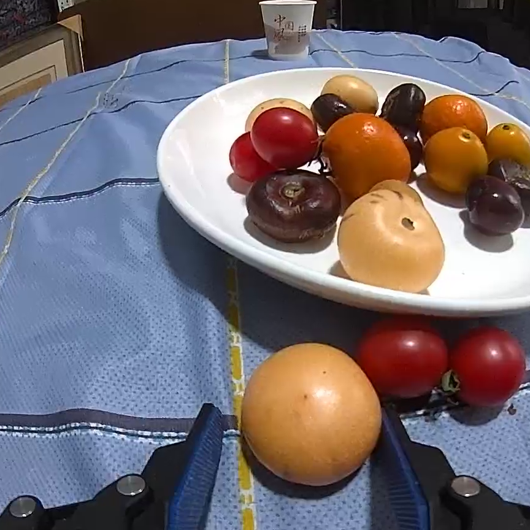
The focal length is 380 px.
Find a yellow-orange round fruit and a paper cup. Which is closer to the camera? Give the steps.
Yellow-orange round fruit: pixel (310, 411), depth ≈ 10.1 cm
Paper cup: pixel (286, 18), depth ≈ 35.3 cm
Comparison: 10.1 < 35.3
Answer: yellow-orange round fruit
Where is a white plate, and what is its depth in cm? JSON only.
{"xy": [524, 270], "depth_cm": 16.2}
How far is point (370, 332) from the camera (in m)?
0.13
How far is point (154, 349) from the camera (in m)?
0.14
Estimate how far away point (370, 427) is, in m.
0.10
